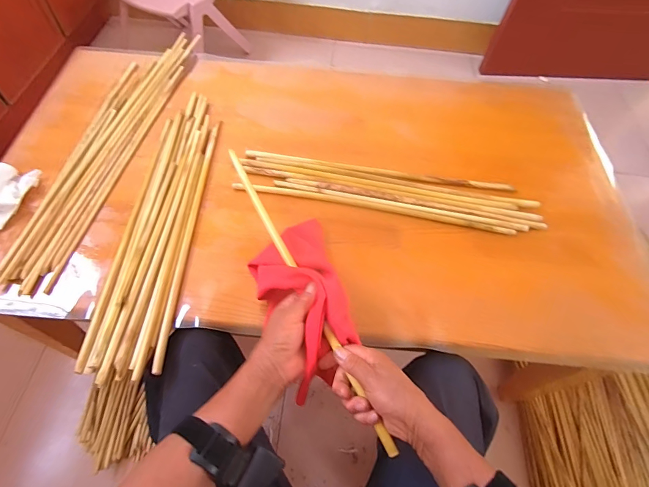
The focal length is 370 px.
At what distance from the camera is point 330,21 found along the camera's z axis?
4.885 feet

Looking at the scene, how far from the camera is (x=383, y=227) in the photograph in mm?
582

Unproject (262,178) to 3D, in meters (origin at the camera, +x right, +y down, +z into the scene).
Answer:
(-0.106, -0.109, 0.616)

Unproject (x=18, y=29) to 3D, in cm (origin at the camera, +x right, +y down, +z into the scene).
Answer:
(-92.3, -64.6, 106.1)

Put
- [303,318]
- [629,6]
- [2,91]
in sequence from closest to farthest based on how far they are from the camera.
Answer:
[303,318], [2,91], [629,6]

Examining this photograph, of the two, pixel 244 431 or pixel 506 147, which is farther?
pixel 506 147

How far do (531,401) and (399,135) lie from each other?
0.650 meters

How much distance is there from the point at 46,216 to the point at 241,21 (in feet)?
3.946

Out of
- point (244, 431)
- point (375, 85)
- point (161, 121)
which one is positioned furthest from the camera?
point (375, 85)

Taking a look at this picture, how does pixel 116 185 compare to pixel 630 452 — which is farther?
pixel 630 452

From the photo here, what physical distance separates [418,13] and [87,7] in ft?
3.966

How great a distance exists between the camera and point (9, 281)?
0.486 m

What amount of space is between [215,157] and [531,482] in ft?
2.956

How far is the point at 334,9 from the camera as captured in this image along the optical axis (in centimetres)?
145.9

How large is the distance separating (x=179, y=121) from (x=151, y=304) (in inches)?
13.63

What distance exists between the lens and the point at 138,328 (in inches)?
18.43

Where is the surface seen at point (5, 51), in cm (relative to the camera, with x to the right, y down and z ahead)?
(-94.5, -56.8, 104.0)

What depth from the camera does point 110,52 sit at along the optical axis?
756mm

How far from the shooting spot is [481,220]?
0.603 m

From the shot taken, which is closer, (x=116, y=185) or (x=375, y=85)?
(x=116, y=185)

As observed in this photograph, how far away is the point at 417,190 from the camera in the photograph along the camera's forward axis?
62.5cm

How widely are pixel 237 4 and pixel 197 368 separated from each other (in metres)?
1.411

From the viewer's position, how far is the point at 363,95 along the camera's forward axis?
0.746 metres
